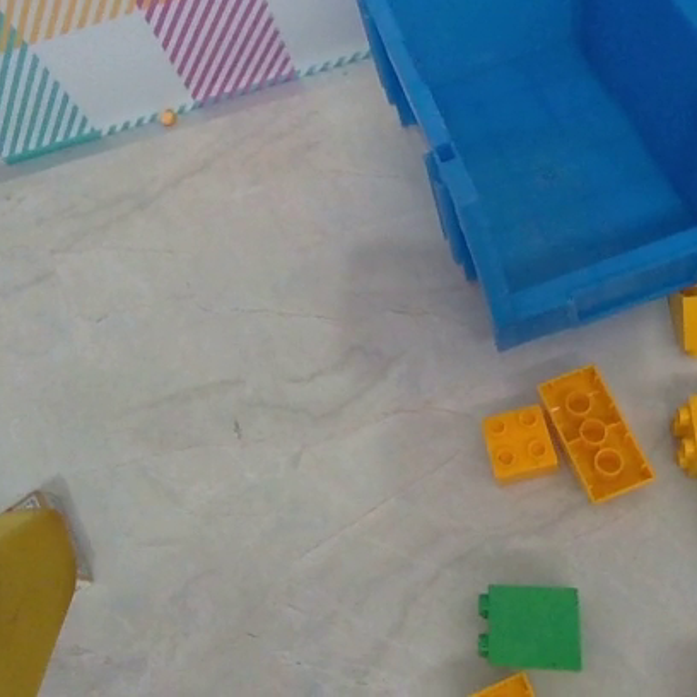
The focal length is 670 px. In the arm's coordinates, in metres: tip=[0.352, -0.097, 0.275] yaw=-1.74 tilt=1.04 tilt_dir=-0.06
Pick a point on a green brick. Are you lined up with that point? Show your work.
Green brick: at (533, 632)
Spot straight below the gripper: (496, 658)
Offset right in the image ≈ 0.016 m
Offset up in the image ≈ 0.009 m
Image right, in the arm's axes = (cos(yaw), sin(yaw)) = (cos(-1.74), sin(-1.74)) = (-0.168, -0.986)
Image up, in the arm's axes = (-sin(yaw), cos(yaw)) = (0.986, -0.168)
Move = offset right × image right + offset up × image up = 0.016 × (-0.168, -0.986) + 0.009 × (0.986, -0.168) = (0.006, -0.017) m
Goal = tip + move = (0.352, -0.097) + (0.006, -0.017) = (0.358, -0.114) m
Length of the move = √(0.006² + (-0.017)²) = 0.018 m
Lined up (within 0.02 m)? 0.018 < 0.02, so yes
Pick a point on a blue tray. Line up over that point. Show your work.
Blue tray: at (636, 140)
Spot straight below the gripper: (496, 658)
Offset right in the image ≈ 0.110 m
Offset up in the image ≈ 0.287 m
Image right, in the arm's axes = (cos(yaw), sin(yaw)) = (cos(-1.74), sin(-1.74)) = (-0.168, -0.986)
Image up, in the arm's axes = (-sin(yaw), cos(yaw)) = (0.986, -0.168)
Move = offset right × image right + offset up × image up = 0.110 × (-0.168, -0.986) + 0.287 × (0.986, -0.168) = (0.265, -0.157) m
Goal = tip + move = (0.352, -0.097) + (0.265, -0.157) = (0.617, -0.254) m
Length of the move = √(0.265² + (-0.157)²) = 0.308 m
Lined up to begin with (within 0.02 m)? 0.308 ≥ 0.02, so no
